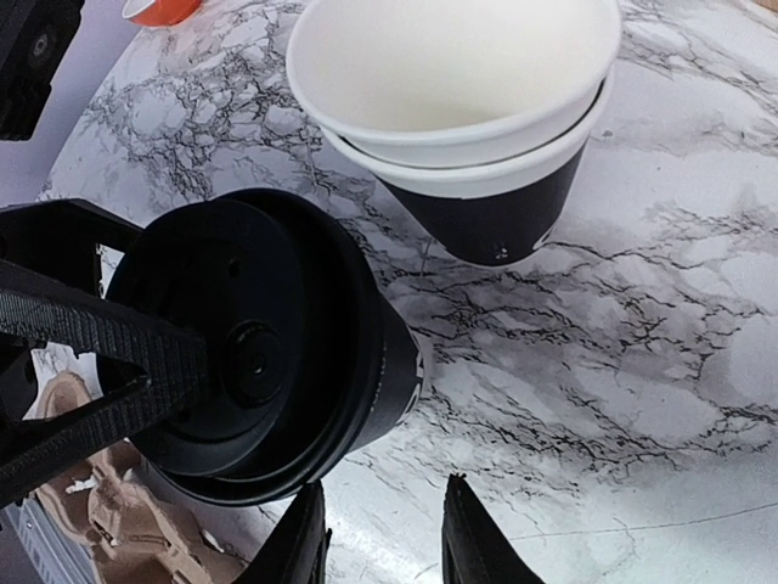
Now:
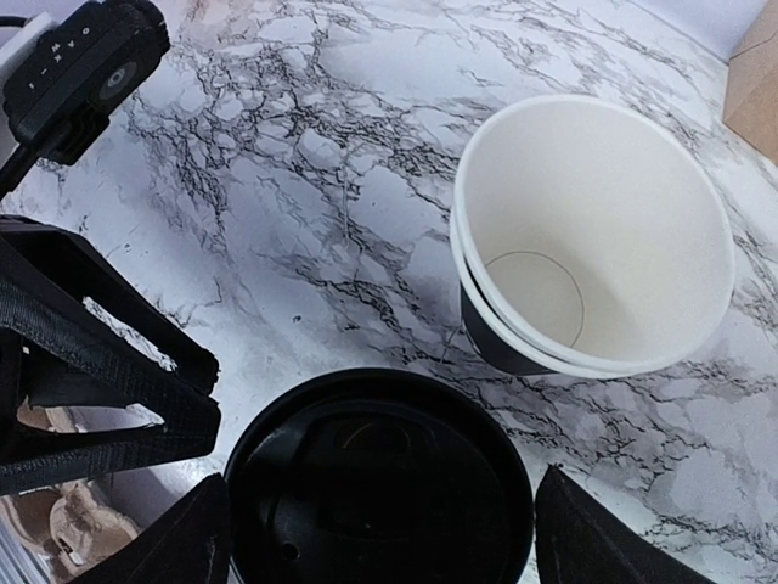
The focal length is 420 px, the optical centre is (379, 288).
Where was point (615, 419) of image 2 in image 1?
[634, 297]
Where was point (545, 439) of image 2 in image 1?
[553, 335]
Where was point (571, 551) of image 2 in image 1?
on the gripper
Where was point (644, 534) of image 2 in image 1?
[707, 435]
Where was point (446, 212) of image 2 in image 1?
hidden
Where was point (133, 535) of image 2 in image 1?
[148, 503]
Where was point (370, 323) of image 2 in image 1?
hidden
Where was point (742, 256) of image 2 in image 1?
[743, 96]
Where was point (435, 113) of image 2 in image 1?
hidden
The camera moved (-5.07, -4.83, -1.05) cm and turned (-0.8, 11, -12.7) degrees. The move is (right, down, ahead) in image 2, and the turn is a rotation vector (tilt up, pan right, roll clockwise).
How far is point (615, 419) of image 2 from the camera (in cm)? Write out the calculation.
Match in image 1: (634, 297)
Lens distortion: too large to triangulate
Depth ≈ 20.0 cm
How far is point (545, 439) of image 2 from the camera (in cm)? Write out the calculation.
Match in image 1: (553, 335)
Lens distortion: too large to triangulate
Depth ≈ 20.2 cm
